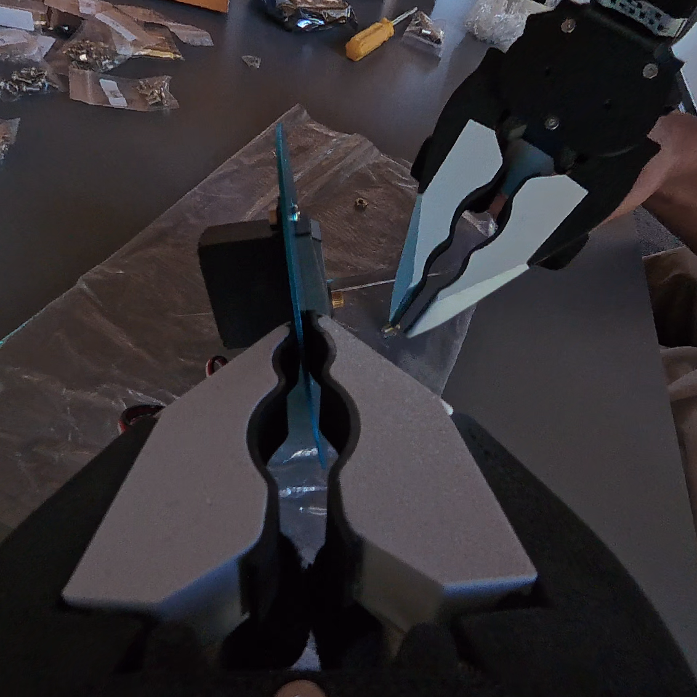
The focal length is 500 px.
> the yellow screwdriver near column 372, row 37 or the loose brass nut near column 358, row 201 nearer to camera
the loose brass nut
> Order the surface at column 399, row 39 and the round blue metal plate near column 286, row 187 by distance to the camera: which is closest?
the round blue metal plate near column 286, row 187
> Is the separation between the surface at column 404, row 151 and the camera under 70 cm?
Yes
